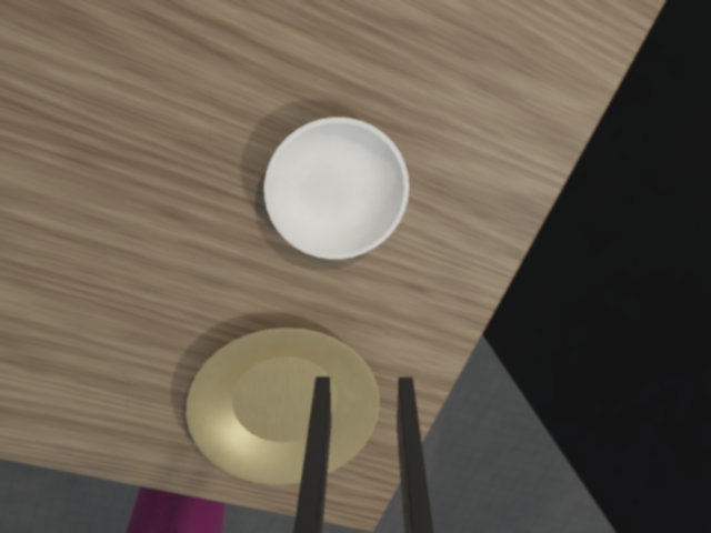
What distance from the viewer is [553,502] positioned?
1.510 meters

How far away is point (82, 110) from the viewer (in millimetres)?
327

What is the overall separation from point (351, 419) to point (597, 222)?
0.639 meters

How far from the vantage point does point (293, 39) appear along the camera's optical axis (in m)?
0.327

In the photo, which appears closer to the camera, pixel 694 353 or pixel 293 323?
pixel 293 323

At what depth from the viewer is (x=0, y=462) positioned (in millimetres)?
1225

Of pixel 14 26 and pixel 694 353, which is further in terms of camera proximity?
pixel 694 353

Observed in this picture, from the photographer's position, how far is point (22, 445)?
1.363 ft

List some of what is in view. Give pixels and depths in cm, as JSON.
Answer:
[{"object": "bowl", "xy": [337, 188], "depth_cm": 36.3}, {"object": "plate", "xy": [273, 401], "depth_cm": 42.4}]

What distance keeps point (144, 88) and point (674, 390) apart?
0.668 meters

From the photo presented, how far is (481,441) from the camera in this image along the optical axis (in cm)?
138.6

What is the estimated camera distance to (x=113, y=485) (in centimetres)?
129.2

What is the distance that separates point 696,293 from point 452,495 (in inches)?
38.90

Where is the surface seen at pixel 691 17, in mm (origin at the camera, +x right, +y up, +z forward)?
(521, 386, 831)

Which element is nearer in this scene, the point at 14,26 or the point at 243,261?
the point at 14,26

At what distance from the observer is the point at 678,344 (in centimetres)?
67.2

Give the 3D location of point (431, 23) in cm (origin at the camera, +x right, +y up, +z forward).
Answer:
(4.7, 15.1, 33.3)

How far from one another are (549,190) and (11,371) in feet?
1.349
